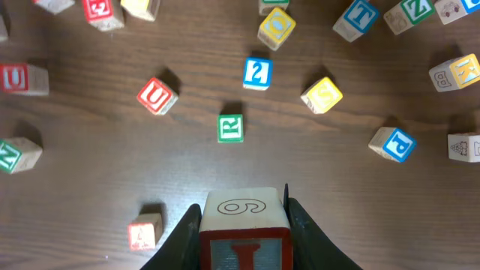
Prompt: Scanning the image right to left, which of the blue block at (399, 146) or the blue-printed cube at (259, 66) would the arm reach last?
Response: The blue-printed cube.

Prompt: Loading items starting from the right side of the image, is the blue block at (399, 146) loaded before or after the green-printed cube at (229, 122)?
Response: Before.

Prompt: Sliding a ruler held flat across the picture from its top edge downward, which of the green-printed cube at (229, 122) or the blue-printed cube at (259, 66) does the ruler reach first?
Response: The blue-printed cube.

